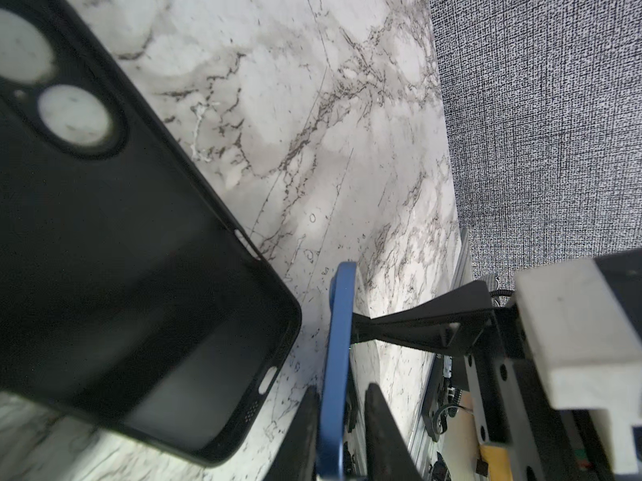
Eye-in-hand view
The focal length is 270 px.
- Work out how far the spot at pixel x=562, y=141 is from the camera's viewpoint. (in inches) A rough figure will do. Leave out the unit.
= 17
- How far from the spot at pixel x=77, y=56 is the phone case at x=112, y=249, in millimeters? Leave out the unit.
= 55
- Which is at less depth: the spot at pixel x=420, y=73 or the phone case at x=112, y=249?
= phone case at x=112, y=249
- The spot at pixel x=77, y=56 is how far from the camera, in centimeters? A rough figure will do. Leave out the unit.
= 9
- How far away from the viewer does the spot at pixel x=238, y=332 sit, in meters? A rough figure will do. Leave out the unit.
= 0.13
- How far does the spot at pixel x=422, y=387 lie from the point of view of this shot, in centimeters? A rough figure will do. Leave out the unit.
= 33
